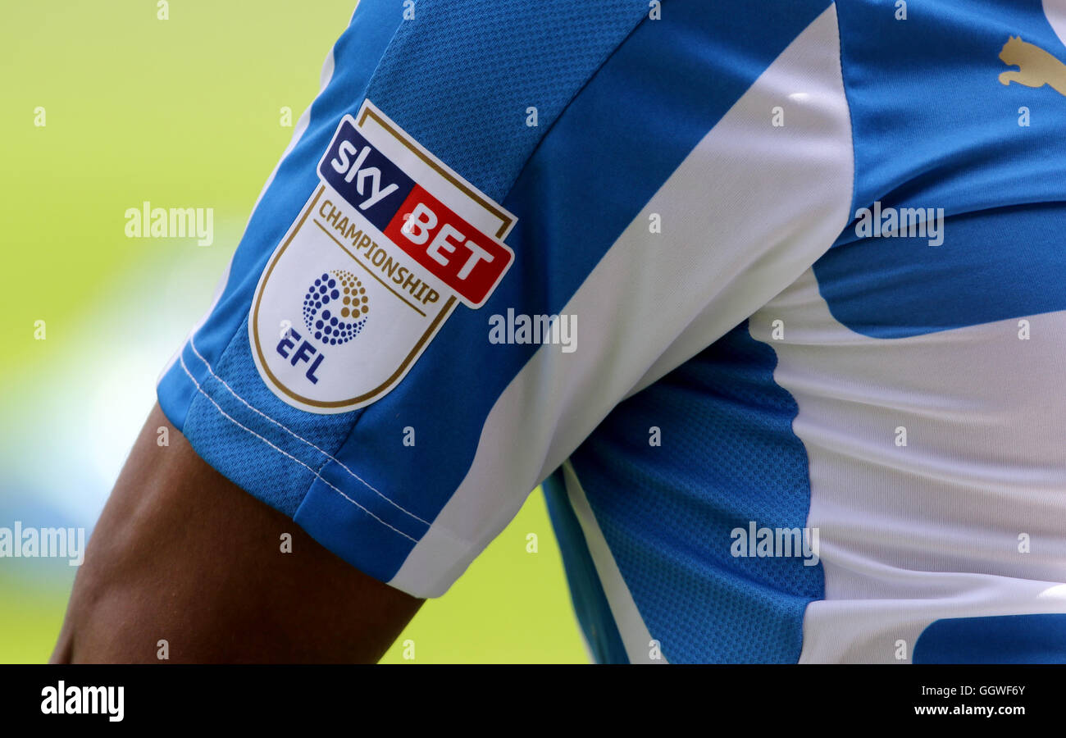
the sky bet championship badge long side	8.3cm
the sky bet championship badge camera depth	39.2cm
